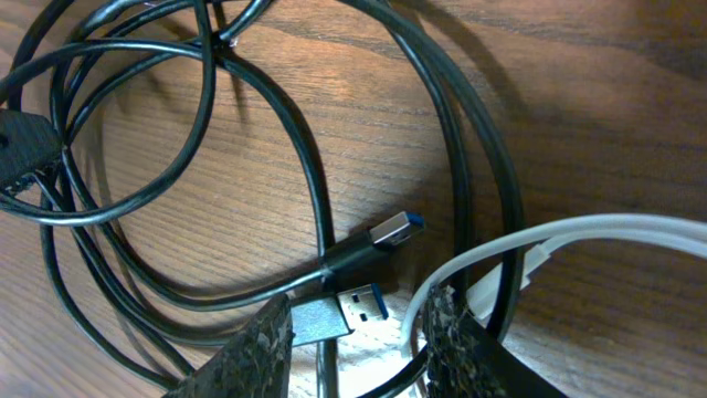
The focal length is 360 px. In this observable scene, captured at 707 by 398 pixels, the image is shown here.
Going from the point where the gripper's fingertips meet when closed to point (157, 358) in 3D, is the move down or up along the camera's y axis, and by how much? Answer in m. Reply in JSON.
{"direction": "down", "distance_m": 0.039}

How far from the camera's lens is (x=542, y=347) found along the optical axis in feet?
0.321

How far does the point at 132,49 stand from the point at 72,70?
58 millimetres

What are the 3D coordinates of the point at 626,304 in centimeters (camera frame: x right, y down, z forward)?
(7.0, 2.7, 8.9)

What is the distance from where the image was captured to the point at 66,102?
16.1 centimetres

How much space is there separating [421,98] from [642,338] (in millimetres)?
84

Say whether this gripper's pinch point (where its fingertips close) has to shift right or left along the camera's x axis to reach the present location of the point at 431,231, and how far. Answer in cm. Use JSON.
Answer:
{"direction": "right", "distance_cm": 2.5}

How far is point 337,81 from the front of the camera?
0.117 m

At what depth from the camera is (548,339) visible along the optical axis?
97 mm

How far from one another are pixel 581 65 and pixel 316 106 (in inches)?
3.01

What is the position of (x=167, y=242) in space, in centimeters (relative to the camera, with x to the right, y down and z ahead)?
(-8.0, 2.0, 15.5)

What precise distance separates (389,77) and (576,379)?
0.099 metres

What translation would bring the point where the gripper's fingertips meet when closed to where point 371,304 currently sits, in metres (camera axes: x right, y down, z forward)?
(0.007, -0.002, 0.015)

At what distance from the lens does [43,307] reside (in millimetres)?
201

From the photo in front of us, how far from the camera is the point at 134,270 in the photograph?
0.162 m

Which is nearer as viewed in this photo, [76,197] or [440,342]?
[440,342]

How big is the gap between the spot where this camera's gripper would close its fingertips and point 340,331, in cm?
1.8

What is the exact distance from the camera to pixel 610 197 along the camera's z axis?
0.292 feet

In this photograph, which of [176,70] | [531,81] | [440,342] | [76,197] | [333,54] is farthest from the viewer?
[76,197]

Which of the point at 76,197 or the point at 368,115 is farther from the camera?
the point at 76,197

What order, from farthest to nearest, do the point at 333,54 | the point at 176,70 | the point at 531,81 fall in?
the point at 176,70 → the point at 333,54 → the point at 531,81

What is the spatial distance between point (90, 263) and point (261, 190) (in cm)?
10.7

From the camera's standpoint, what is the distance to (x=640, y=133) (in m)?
0.086

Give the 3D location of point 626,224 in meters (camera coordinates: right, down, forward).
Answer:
(0.068, 0.007, 0.088)

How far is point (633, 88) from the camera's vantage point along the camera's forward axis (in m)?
0.086
